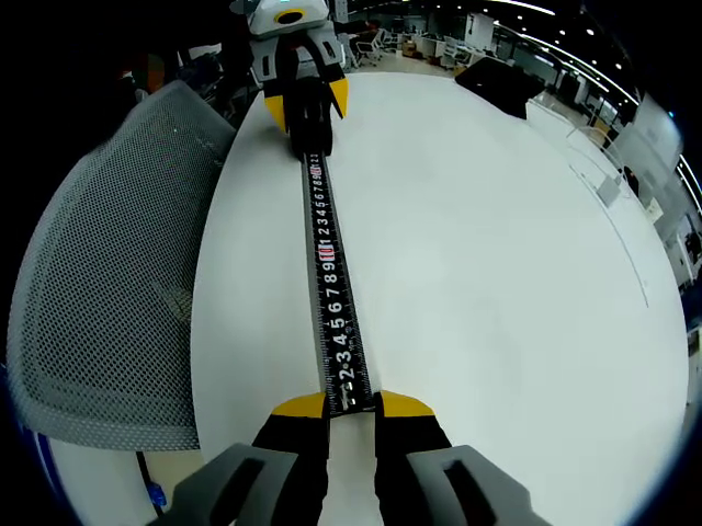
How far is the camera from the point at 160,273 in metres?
0.154

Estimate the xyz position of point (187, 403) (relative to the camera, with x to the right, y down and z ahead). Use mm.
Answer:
(-128, 98, 124)

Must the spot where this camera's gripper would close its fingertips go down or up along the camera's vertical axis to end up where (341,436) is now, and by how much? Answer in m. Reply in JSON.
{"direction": "down", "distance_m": 0.035}

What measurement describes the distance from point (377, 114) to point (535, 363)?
0.346 metres

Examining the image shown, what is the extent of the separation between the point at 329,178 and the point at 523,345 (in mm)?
221

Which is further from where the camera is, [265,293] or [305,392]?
[265,293]

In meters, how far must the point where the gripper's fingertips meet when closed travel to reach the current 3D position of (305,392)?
0.036

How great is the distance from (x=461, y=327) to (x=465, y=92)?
1.709 ft

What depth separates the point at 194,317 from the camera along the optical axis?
0.152 meters

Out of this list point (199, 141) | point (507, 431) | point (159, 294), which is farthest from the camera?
point (199, 141)

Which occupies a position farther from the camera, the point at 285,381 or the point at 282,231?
the point at 282,231

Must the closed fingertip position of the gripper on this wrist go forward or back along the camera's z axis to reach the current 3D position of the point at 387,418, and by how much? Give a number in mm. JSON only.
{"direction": "back", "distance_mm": 48}

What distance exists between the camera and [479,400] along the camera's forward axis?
12.1cm

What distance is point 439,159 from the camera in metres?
0.221

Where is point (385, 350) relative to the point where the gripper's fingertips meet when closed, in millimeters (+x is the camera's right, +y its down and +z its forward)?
(16, -16, 15)

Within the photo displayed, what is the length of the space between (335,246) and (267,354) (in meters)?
0.090

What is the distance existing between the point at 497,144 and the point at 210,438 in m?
0.456

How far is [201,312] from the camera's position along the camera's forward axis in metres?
0.153

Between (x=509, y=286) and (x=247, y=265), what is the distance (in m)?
0.209

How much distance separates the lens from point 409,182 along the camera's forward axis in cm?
20.3

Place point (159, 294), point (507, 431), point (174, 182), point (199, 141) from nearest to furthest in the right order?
point (507, 431) < point (159, 294) < point (174, 182) < point (199, 141)

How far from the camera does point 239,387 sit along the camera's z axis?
13.0 cm

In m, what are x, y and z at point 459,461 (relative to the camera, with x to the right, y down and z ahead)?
(0.030, 0.052, 0.045)

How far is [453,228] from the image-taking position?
17.9cm

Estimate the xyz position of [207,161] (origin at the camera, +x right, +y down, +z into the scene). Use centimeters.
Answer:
(-19.8, -15.7, 24.2)

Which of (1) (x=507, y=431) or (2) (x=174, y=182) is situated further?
(2) (x=174, y=182)

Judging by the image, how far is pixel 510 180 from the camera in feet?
0.690
